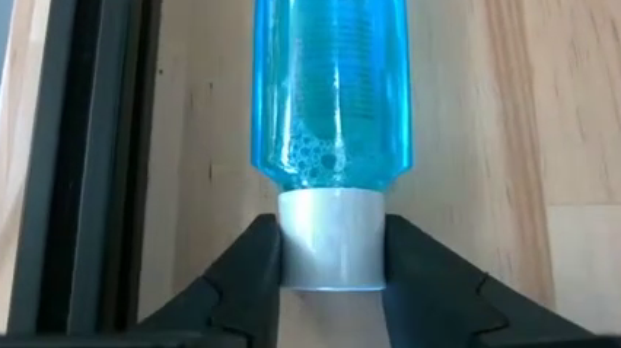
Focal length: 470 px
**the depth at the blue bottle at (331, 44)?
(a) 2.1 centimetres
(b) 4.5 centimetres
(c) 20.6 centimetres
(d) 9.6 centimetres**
d

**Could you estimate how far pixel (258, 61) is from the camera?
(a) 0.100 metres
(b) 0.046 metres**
a

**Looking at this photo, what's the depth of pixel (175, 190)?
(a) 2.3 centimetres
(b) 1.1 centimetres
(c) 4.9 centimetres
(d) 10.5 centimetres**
d

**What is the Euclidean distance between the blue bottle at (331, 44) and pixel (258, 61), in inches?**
0.6 inches

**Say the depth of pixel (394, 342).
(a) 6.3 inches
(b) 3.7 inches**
b

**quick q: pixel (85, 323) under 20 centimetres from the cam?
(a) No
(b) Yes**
b

